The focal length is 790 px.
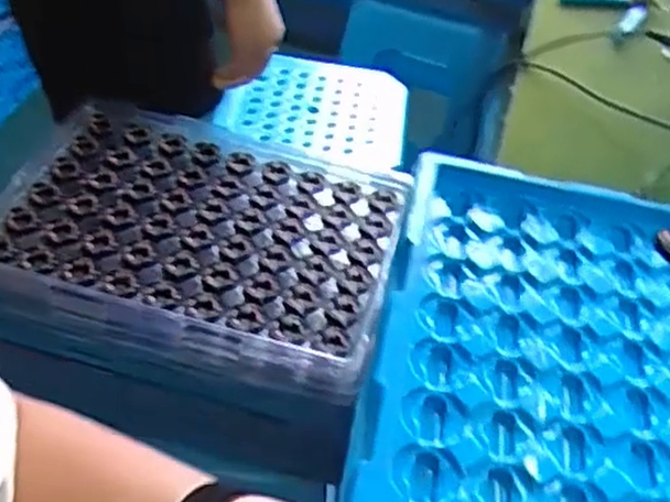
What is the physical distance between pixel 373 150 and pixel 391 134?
0.043m

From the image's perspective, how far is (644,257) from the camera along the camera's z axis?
55.6 centimetres

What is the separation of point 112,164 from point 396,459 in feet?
1.696

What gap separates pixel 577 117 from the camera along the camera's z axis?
75.1 cm

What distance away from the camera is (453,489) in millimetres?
409

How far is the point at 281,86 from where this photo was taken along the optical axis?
129.0cm

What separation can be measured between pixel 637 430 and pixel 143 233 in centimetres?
47.5

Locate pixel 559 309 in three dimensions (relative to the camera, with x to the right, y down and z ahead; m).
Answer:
(0.146, 0.038, 0.512)

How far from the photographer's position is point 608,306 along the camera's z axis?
52.1cm

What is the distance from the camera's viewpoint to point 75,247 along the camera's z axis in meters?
0.722

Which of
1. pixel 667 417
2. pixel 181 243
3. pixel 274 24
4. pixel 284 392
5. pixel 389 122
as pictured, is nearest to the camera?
pixel 667 417

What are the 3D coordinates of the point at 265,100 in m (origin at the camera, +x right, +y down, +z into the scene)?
(-0.111, -0.239, 1.273)

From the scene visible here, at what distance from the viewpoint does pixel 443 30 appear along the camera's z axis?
152.7 cm

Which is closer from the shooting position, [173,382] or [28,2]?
[173,382]

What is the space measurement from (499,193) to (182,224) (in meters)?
0.319

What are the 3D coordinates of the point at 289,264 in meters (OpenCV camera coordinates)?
(-0.042, 0.013, 0.730)

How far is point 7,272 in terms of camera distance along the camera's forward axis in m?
0.694

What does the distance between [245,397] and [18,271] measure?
225 mm

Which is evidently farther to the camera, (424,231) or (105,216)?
(105,216)

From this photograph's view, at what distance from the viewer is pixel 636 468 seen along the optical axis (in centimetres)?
42.6

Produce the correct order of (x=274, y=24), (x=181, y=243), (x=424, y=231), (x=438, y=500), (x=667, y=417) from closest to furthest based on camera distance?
(x=438, y=500) < (x=667, y=417) < (x=424, y=231) < (x=181, y=243) < (x=274, y=24)

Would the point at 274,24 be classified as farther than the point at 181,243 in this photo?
Yes

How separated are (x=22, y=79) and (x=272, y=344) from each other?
1455 mm
